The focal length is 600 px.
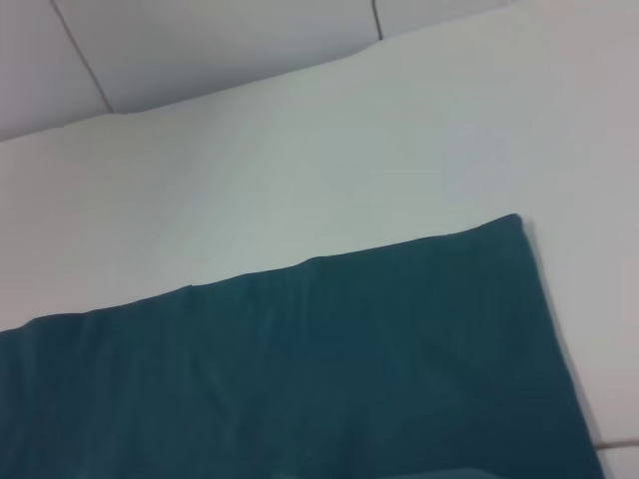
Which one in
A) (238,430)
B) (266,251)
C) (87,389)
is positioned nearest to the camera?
(238,430)

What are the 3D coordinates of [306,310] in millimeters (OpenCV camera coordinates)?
(-14, 50, 442)

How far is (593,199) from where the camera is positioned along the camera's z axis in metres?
0.45

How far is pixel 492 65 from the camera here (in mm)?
662

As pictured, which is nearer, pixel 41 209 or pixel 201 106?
pixel 41 209

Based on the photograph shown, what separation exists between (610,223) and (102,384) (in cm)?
37.9

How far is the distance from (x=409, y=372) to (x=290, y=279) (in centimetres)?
14.1

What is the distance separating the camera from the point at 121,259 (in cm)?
57.6

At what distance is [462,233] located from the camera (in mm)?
458

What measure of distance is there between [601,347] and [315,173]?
0.33m

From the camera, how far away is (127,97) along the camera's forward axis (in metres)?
0.88

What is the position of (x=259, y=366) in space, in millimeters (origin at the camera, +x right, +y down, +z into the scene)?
(-45, 85, 413)

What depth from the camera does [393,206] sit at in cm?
51.4

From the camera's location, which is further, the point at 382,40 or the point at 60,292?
the point at 382,40

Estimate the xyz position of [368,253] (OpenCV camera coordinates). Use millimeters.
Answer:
(35, 9, 472)

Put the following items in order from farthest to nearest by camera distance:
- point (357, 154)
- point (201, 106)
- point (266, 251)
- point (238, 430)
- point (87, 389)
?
point (201, 106)
point (357, 154)
point (266, 251)
point (87, 389)
point (238, 430)

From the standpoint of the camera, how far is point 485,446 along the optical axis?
1.052 feet

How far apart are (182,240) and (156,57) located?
0.38m

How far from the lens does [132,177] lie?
2.338 feet

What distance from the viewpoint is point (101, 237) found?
620 millimetres

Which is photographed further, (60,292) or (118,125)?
(118,125)

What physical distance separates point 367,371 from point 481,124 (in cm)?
30.0

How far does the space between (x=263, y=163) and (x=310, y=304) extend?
0.25 meters
